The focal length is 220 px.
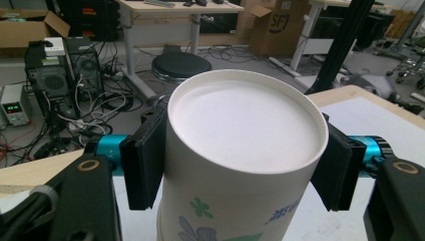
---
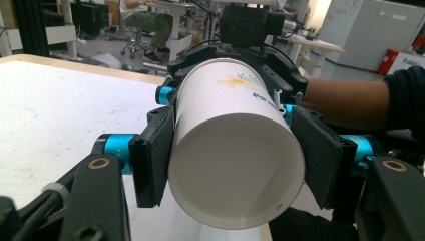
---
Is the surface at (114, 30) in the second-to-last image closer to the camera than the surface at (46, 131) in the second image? Nope.
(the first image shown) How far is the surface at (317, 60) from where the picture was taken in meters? About 2.82 metres.
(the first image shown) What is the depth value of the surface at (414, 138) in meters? About 0.48 metres.
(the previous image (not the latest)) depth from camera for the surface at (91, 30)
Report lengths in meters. About 2.23 metres.
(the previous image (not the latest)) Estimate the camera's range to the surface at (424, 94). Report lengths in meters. About 2.26 metres.
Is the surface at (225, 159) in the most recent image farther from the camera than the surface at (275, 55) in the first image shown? Nope.
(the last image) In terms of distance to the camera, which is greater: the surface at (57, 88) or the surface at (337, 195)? The surface at (57, 88).
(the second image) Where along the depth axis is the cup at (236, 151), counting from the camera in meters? About 0.08 metres.
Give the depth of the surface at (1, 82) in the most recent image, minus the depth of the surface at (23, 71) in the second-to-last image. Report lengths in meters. -1.29 metres.
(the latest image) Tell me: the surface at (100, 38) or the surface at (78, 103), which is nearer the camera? The surface at (78, 103).
